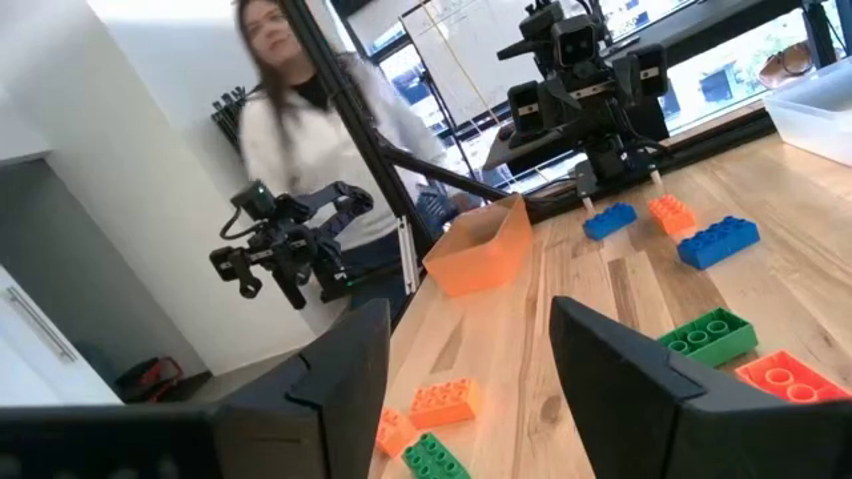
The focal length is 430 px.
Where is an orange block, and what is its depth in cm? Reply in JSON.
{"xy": [445, 405], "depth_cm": 39.3}
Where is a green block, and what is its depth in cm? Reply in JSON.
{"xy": [716, 338], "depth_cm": 31.0}
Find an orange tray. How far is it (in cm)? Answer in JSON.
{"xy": [474, 260], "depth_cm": 59.6}
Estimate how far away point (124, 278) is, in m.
3.037
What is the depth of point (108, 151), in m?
2.695
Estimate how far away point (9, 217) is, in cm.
292.3
